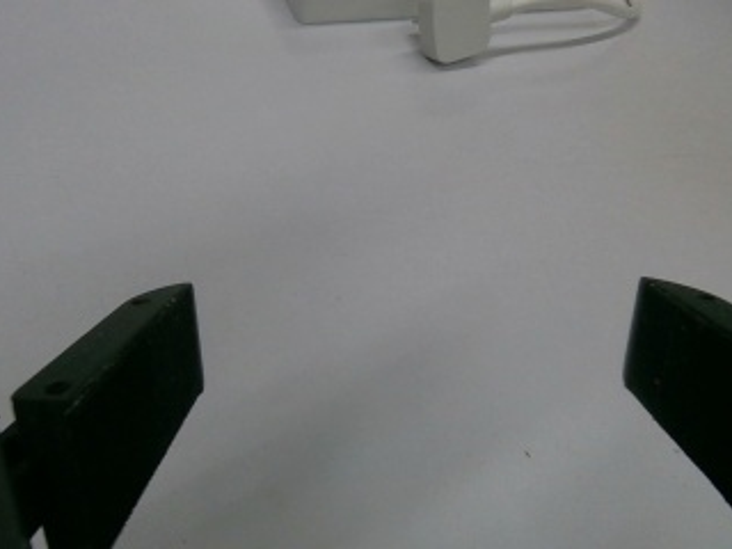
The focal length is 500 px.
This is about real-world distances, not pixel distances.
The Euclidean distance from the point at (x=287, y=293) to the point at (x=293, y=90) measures 12 cm.
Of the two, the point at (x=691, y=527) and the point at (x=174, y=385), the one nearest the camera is the point at (x=174, y=385).
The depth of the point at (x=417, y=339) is 17 cm.
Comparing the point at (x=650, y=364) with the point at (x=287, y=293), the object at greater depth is the point at (x=287, y=293).
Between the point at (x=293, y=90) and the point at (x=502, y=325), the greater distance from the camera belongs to the point at (x=293, y=90).
